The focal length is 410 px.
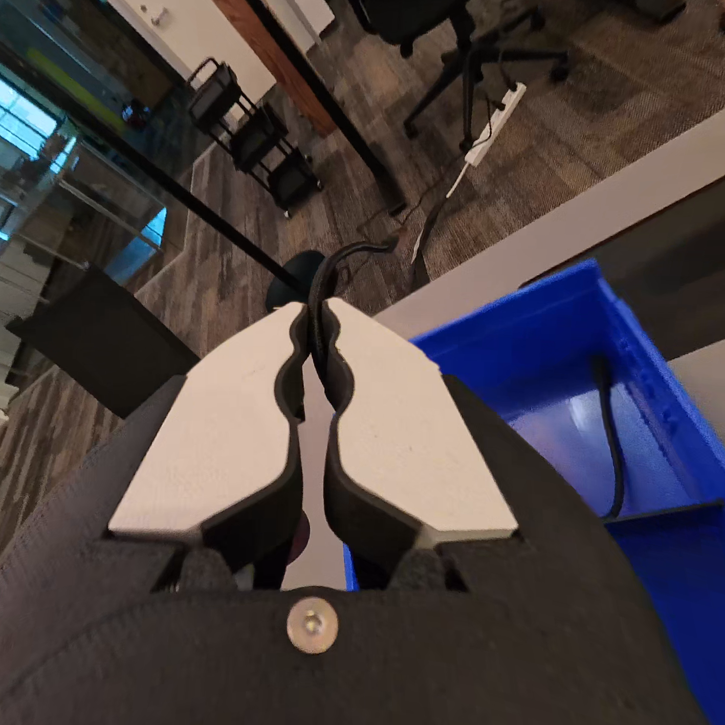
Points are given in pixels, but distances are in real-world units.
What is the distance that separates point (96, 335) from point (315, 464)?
0.648m

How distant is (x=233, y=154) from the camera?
79.96 inches

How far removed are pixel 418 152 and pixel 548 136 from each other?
56.4 cm

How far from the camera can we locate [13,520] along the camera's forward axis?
2764mm

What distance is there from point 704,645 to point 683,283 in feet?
0.779

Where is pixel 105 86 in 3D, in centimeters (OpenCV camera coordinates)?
(-270.7, -290.4, 386.0)

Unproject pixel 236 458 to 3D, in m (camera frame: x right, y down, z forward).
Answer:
(-0.023, 0.017, 0.073)

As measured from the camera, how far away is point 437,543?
0.065m

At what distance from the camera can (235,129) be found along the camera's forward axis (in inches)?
134.50

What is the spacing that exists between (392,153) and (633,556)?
203.3 cm

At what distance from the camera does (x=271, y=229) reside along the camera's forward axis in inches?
92.04

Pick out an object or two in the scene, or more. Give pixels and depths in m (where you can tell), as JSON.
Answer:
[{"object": "grey desk", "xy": [489, 268], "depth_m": 0.442}, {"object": "black cable", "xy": [322, 289]}, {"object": "thin black divider", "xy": [665, 512], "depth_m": 0.236}]

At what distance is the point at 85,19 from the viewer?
10.755ft

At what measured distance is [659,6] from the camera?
1.418 metres

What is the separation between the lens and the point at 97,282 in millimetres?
695
